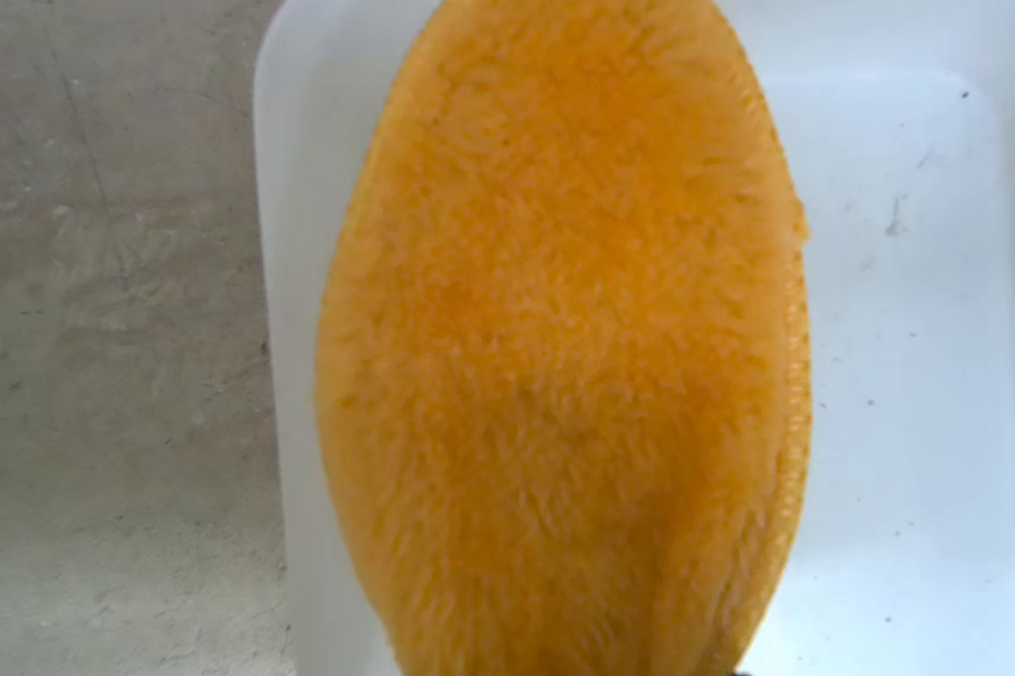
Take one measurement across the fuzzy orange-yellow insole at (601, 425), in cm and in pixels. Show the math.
Real size ≈ 7.1 cm
Edge pixels: (319, 425), (808, 425)
Size in pixels = 808 − 319 = 489 px
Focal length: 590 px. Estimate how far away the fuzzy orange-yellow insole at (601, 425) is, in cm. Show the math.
Distance from the camera = focal length × real size ÷ size in pixels = 590 × 7.1 ÷ 489 = 8.6 cm
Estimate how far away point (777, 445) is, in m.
0.085
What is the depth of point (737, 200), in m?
0.087
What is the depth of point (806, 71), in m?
0.152
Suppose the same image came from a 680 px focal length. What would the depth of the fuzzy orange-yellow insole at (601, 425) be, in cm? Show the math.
Distance from the camera = focal length × real size ÷ size in pixels = 680 × 7.1 ÷ 489 = 9.9 cm
